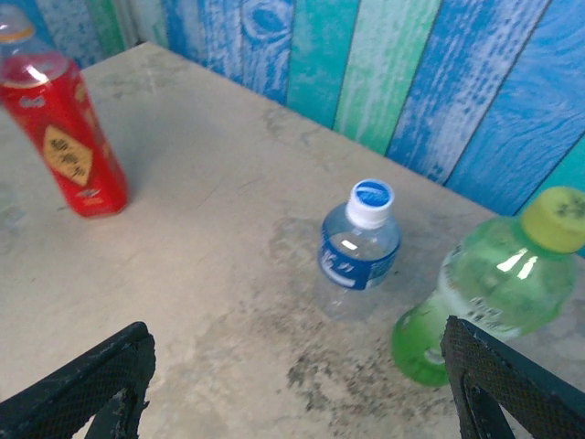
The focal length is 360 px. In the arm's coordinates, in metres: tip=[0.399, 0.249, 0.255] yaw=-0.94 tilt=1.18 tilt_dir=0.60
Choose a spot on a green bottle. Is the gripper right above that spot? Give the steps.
Green bottle: at (475, 306)
Where the gripper would land: below the image
Error right in the image ≈ 0.113 m
Error up in the image ≈ 0.058 m
Image right, in the arm's axes = (cos(yaw), sin(yaw)) = (cos(-0.94), sin(-0.94)) = (0.590, -0.808)
Image up, in the arm's axes = (-sin(yaw), cos(yaw)) = (0.808, 0.590)
Move = error right * image right + error up * image up = 0.113 * (0.590, -0.808) + 0.058 * (0.808, 0.590) = (0.114, -0.057) m
Target = tip + move = (0.399, 0.249) + (0.114, -0.057) = (0.513, 0.192) m
Length of the move = sqrt(0.114^2 + (-0.057)^2) = 0.127 m
Lined up (within 0.02 m)? 0.127 >= 0.02, so no
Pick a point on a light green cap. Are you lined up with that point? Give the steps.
Light green cap: at (557, 219)
Where the gripper would land: below the image
Error right in the image ≈ 0.126 m
Error up in the image ≈ 0.073 m
Image right, in the arm's axes = (cos(yaw), sin(yaw)) = (cos(-0.94), sin(-0.94)) = (0.590, -0.808)
Image up, in the arm's axes = (-sin(yaw), cos(yaw)) = (0.808, 0.590)
Move = error right * image right + error up * image up = 0.126 * (0.590, -0.808) + 0.073 * (0.808, 0.590) = (0.133, -0.059) m
Target = tip + move = (0.399, 0.249) + (0.133, -0.059) = (0.532, 0.190) m
Length of the move = sqrt(0.133^2 + (-0.059)^2) = 0.145 m
Lined up (within 0.02 m)? 0.145 >= 0.02, so no
